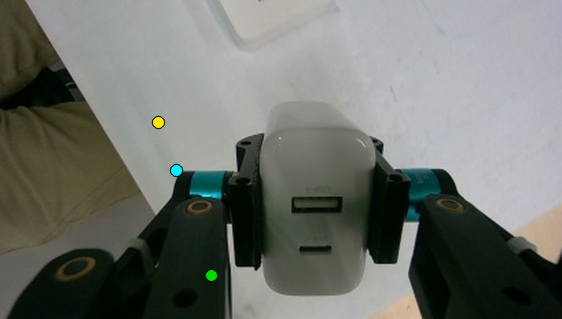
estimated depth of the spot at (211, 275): 5.3 centimetres.
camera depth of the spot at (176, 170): 25.5 centimetres.
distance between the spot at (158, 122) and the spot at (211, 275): 22.3 centimetres.
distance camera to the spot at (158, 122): 25.0 centimetres.
